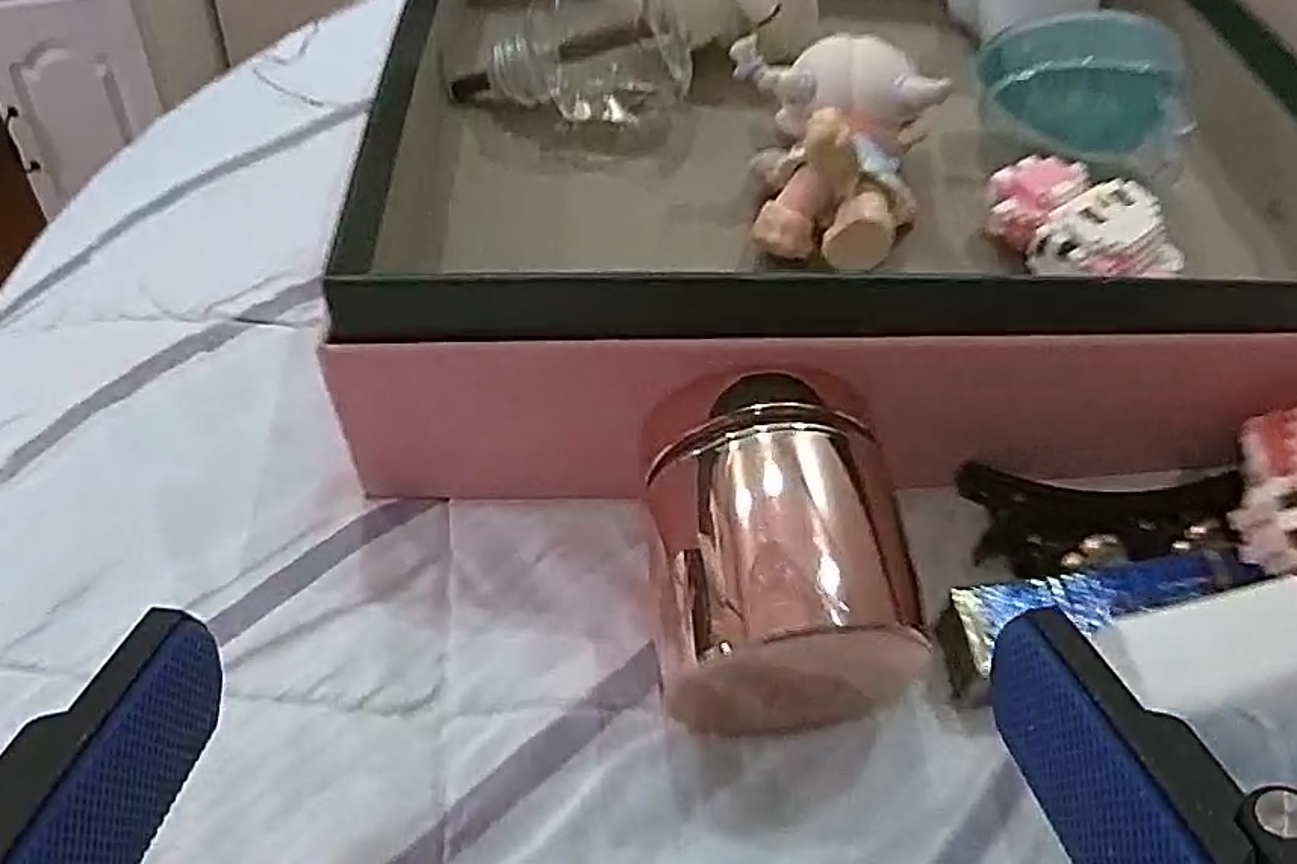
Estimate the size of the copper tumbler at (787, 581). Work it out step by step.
Physical size ≈ 6.2 cm
Edges: (765, 374), (804, 728)
Apparent size = √((804 − 765)² + (728 − 374)²) = 356 px
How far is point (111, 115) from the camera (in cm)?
106.8
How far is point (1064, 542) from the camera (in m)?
0.173
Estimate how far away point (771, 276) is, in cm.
15.3
